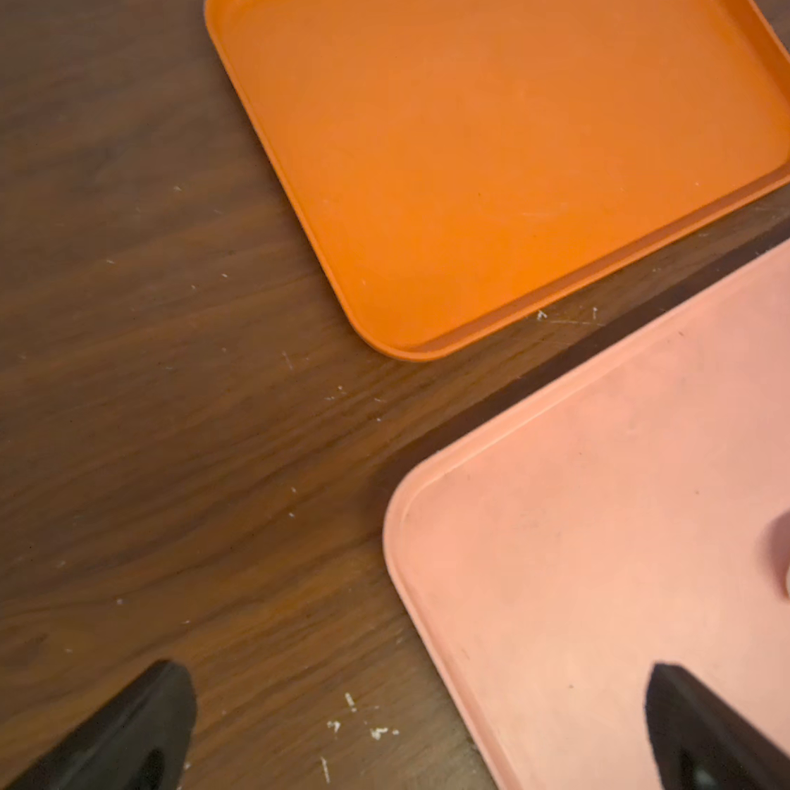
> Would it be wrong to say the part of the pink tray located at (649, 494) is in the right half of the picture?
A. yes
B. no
B.
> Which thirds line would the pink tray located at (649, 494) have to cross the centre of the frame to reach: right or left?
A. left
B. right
A.
